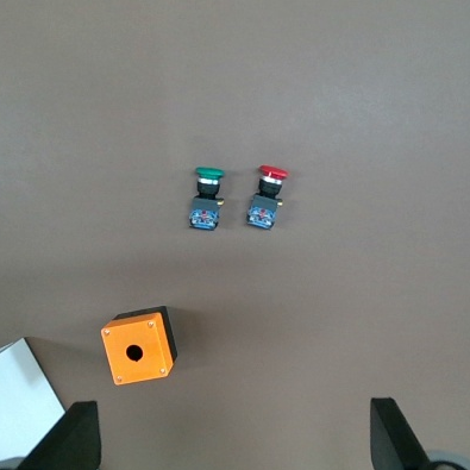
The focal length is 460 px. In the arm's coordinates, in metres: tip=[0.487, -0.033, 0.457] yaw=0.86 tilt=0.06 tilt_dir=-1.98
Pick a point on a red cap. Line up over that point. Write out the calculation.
Red cap: pixel (277, 173)
Spot straight below the gripper: (272, 238)
Error right in the image: about 0.008 m
Error up in the image: about 0.087 m
Image right, in the arm's axes = (cos(yaw), sin(yaw)) = (cos(0.86), sin(0.86)) = (0.652, 0.758)
Image up, in the arm's axes = (-sin(yaw), cos(yaw)) = (-0.758, 0.652)
Move = error right * image right + error up * image up = 0.008 * (0.652, 0.758) + 0.087 * (-0.758, 0.652) = (-0.061, 0.063) m
Target = tip + move = (0.487, -0.033) + (-0.061, 0.063) = (0.426, 0.030) m
Distance to move = sqrt((-0.061)^2 + 0.063^2) = 0.088 m
Lined up before the move (within 0.02 m)? 0.088 >= 0.02, so no
